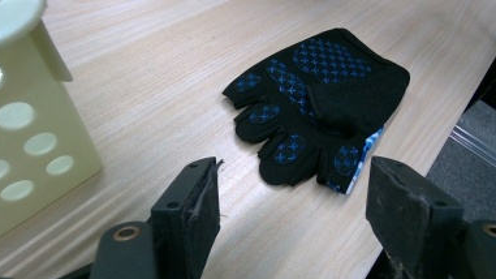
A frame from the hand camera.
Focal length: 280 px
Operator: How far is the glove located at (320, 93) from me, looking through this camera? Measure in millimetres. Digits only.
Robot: 165
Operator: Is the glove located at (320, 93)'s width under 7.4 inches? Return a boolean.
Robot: True
